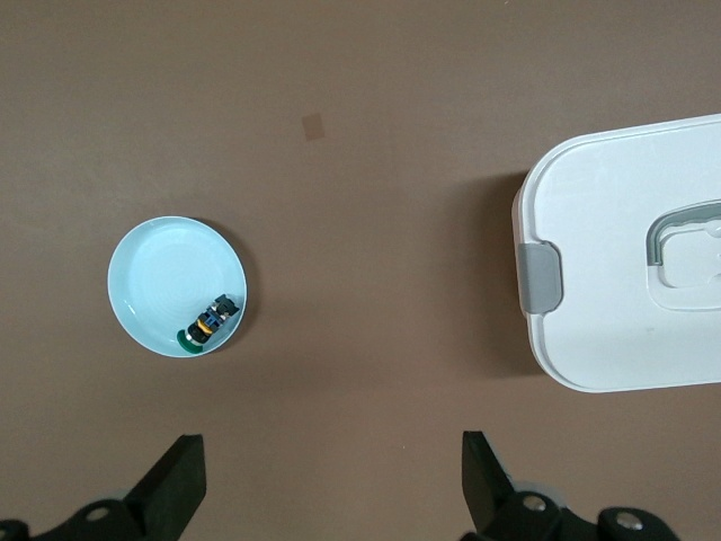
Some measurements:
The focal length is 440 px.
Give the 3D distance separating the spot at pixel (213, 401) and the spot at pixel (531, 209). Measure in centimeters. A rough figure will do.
47 cm

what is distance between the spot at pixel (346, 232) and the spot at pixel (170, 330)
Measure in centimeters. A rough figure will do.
27 cm

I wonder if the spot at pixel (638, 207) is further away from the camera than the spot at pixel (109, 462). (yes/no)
no

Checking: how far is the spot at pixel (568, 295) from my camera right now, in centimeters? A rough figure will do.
39 cm

